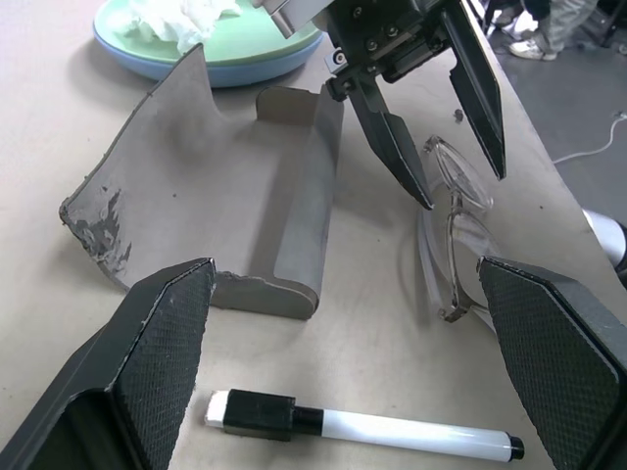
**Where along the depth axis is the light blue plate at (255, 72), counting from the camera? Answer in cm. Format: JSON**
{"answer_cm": 26.3}

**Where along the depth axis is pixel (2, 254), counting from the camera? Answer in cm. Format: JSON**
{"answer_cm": 17.1}

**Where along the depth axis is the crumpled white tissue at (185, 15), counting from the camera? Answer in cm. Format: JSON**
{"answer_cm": 29.3}

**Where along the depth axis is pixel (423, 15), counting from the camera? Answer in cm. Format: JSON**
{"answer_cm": 16.4}

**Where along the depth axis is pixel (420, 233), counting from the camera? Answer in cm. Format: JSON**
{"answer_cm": 19.9}

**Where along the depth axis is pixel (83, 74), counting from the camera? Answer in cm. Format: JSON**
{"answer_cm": 28.1}

